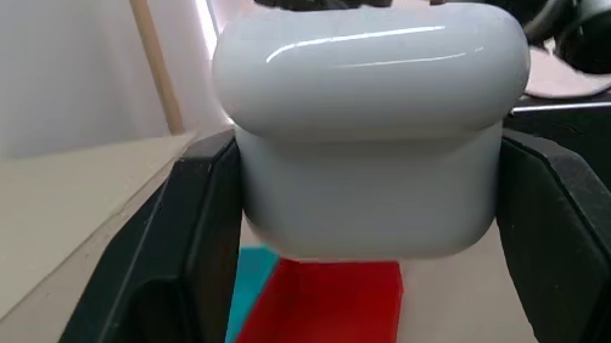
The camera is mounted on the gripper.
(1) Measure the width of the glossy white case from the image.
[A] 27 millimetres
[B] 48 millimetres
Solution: [B]
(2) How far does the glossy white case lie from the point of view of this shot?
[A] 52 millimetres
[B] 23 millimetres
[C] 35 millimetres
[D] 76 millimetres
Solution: [D]
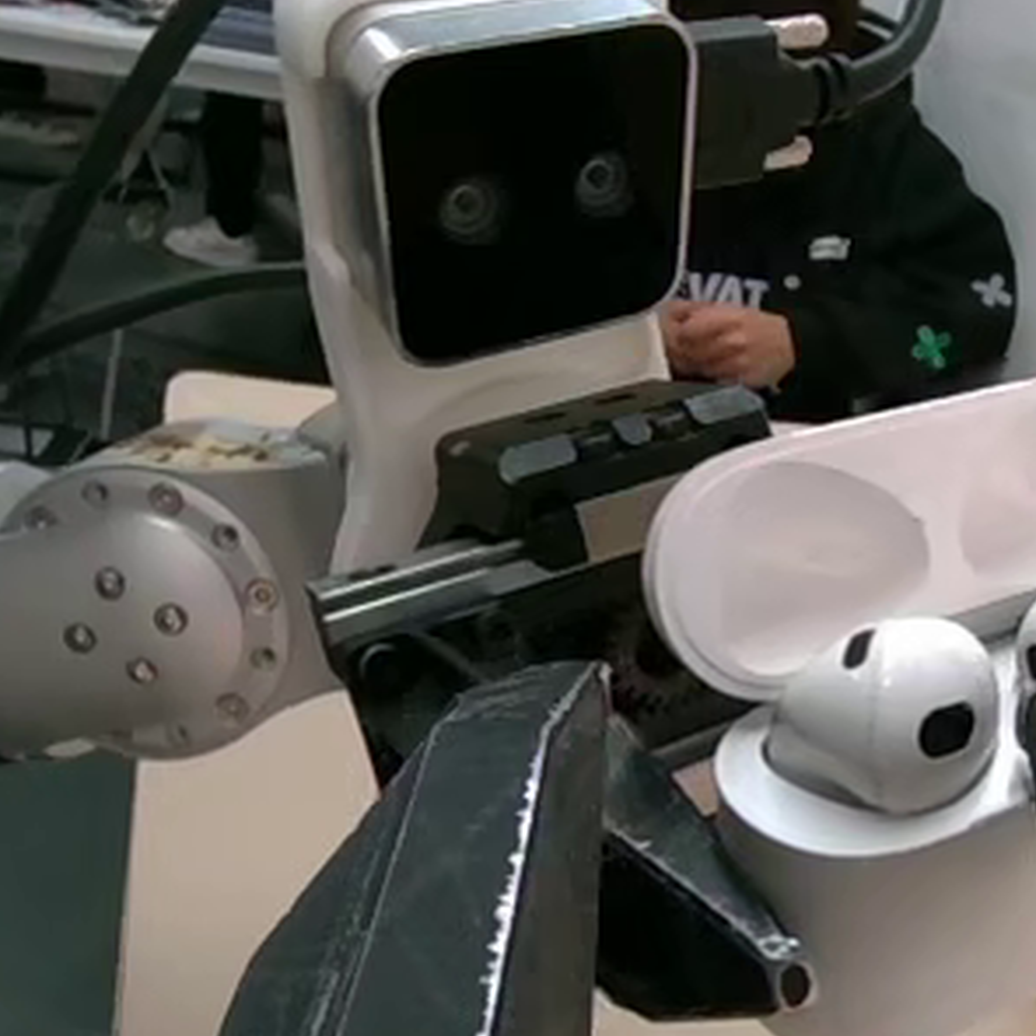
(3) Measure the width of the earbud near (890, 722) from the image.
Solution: 18 millimetres
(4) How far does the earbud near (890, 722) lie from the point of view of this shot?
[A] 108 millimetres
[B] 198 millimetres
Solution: [A]
